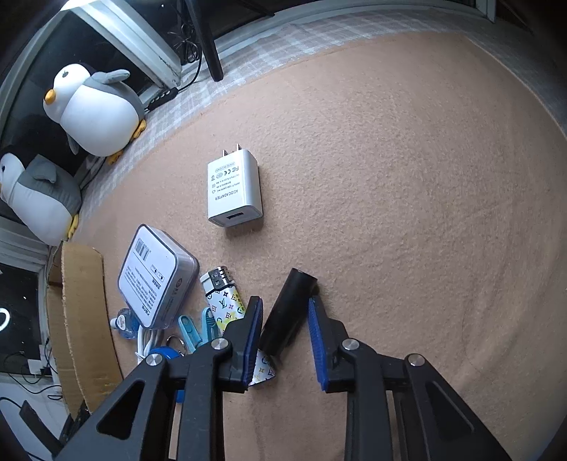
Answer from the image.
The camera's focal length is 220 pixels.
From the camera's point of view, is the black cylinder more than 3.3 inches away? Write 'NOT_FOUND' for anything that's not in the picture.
Yes.

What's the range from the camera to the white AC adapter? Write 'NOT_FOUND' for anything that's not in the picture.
Its depth is about 5.4 inches.

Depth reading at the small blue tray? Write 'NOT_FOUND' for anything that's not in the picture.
NOT_FOUND

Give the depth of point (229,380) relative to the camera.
Maybe 2.5 inches.

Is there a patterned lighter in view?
Yes.

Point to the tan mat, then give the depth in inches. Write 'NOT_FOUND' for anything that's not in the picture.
(390,177), 5.1 inches

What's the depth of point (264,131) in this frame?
Close to 6.7 inches.

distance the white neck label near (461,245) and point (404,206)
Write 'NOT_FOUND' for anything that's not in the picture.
NOT_FOUND

